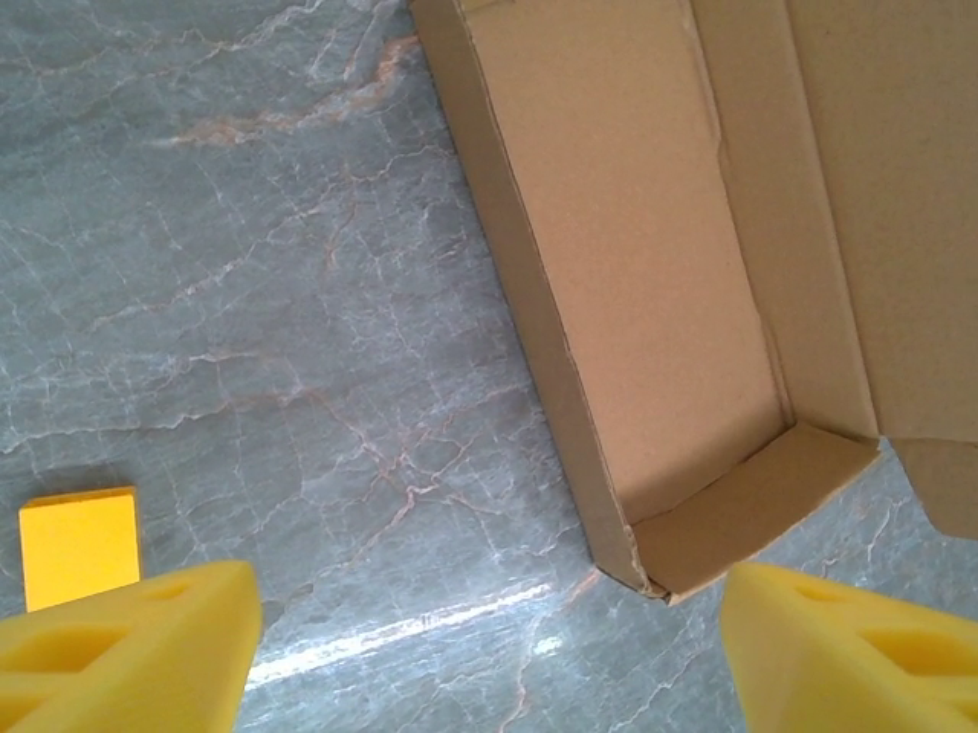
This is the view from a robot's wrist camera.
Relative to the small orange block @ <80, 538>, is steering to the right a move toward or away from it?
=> away from
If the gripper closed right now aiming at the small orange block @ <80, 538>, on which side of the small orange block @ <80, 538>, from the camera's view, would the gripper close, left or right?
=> right
